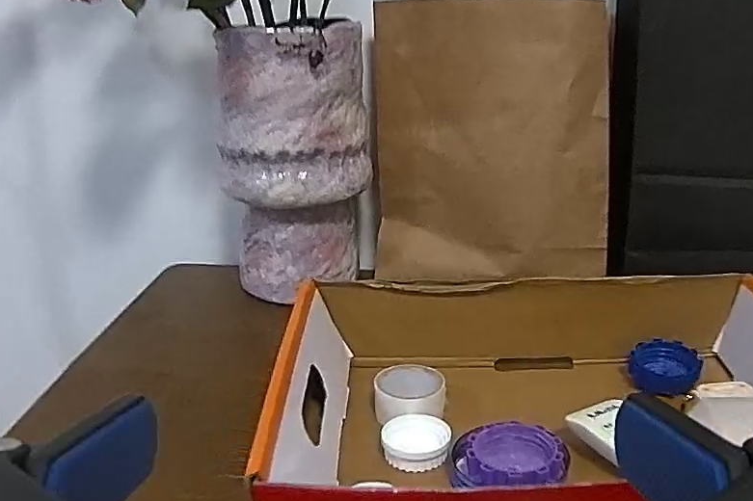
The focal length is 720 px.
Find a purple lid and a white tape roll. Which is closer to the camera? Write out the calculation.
Purple lid: at (509, 453), depth ≈ 37.1 cm
White tape roll: at (408, 392), depth ≈ 45.3 cm
Compare the depths: 37.1 < 45.3
Closer to the camera: purple lid
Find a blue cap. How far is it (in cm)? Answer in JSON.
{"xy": [663, 366], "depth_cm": 45.6}
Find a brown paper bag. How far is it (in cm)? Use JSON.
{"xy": [490, 140], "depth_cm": 59.6}
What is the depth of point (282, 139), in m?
0.554
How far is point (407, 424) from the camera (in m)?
0.412
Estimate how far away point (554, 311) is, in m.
0.497
